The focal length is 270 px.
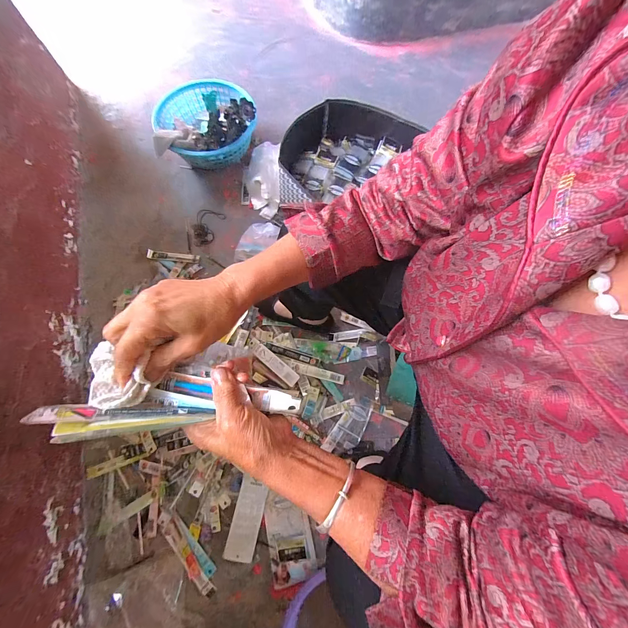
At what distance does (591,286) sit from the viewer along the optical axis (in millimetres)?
137

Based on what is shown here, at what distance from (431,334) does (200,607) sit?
80.2 centimetres

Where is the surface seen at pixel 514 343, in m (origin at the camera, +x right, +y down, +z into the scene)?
(0.122, 0.018, 0.167)

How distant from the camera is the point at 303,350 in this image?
29.69 inches

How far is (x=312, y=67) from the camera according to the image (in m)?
1.139

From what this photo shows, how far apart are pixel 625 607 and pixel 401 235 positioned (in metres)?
0.271

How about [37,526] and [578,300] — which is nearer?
[578,300]

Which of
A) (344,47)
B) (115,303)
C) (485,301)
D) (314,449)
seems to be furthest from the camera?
(344,47)

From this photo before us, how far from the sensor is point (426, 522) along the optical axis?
0.231 metres

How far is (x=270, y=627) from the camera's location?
0.591 metres

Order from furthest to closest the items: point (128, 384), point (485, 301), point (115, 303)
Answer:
point (115, 303)
point (128, 384)
point (485, 301)

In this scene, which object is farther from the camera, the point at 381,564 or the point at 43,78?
the point at 43,78

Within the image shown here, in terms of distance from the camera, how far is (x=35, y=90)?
86.8 centimetres

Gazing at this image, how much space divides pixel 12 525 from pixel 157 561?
0.293m

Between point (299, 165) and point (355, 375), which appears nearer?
point (355, 375)

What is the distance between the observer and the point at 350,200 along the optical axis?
0.296 meters

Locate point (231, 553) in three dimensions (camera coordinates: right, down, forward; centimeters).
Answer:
(-18.8, 54.9, 62.8)

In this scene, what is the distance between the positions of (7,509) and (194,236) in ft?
2.462

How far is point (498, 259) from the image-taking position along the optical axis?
192 millimetres

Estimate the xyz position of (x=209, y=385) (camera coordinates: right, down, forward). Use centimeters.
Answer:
(-10.1, 7.0, 26.8)

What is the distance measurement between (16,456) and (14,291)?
1.198 feet

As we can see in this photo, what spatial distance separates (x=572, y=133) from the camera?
0.417ft

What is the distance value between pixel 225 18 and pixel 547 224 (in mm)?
1891
